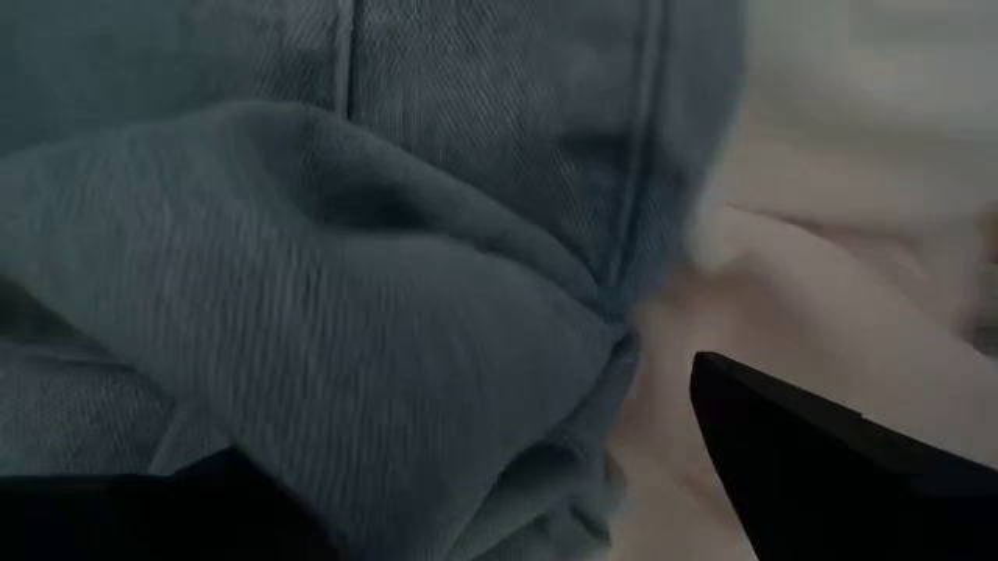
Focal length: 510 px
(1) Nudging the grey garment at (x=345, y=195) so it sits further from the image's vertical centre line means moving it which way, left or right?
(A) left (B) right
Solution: (A) left
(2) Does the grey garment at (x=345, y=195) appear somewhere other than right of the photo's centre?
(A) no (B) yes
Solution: (B) yes
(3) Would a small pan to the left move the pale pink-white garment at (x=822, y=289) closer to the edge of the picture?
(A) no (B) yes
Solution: (B) yes
